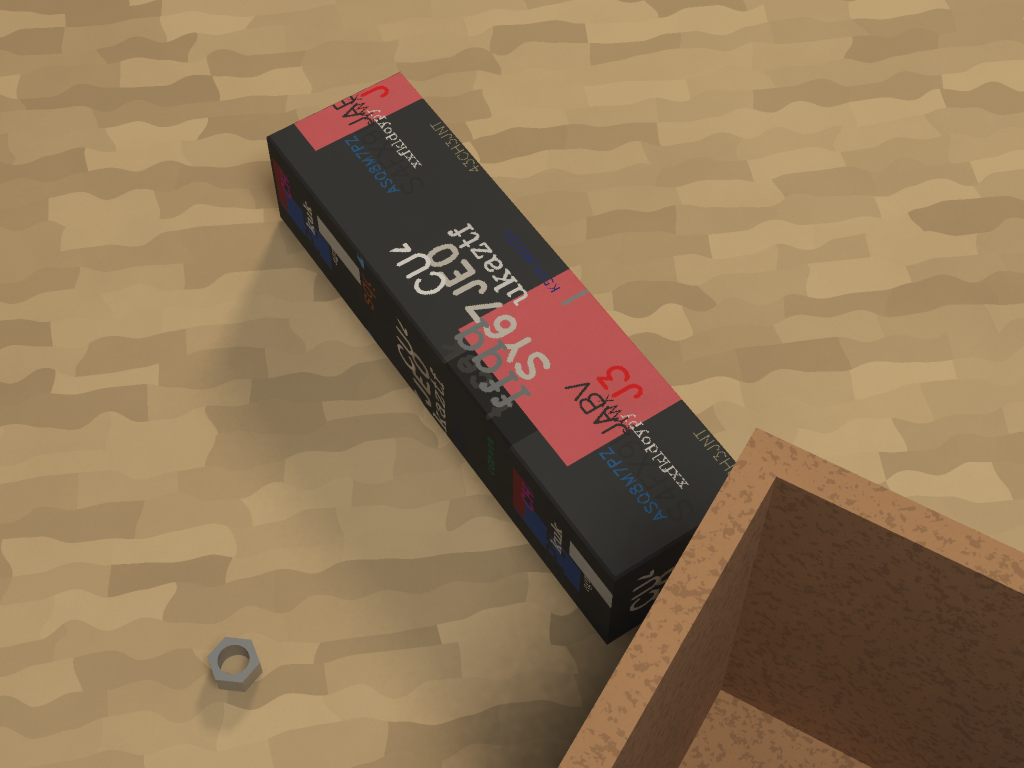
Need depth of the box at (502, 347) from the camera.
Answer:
49.1 centimetres
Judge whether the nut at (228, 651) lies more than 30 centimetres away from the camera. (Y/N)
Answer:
Y
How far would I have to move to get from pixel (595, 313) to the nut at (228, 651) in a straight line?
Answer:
14.0 centimetres
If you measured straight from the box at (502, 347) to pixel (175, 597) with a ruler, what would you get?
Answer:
11.7 centimetres
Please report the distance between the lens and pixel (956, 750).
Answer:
43.0 centimetres
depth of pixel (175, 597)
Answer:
49.3 centimetres
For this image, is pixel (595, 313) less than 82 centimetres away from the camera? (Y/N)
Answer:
Y
